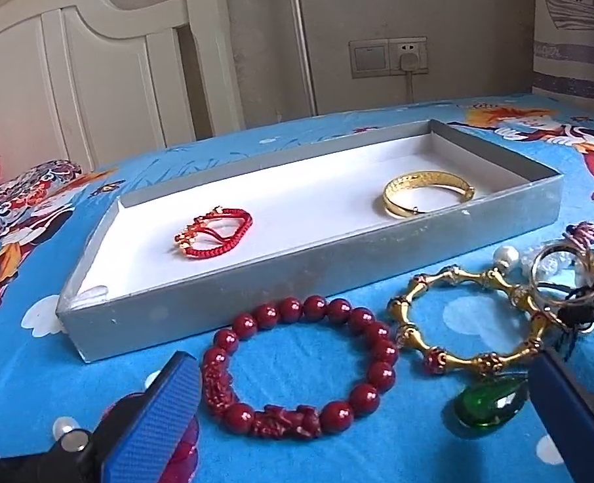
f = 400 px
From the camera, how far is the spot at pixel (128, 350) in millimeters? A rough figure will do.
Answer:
The spot at pixel (128, 350) sits about 190 mm away.
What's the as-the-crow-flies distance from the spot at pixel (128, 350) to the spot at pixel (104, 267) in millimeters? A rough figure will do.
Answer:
About 83 mm.
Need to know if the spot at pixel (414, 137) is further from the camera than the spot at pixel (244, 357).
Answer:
yes
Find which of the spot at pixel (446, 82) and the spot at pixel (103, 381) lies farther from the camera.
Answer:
The spot at pixel (446, 82), it's more distant.
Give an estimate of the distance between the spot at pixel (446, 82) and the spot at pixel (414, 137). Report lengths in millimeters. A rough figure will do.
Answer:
Around 608 mm.
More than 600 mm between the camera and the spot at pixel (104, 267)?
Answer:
no
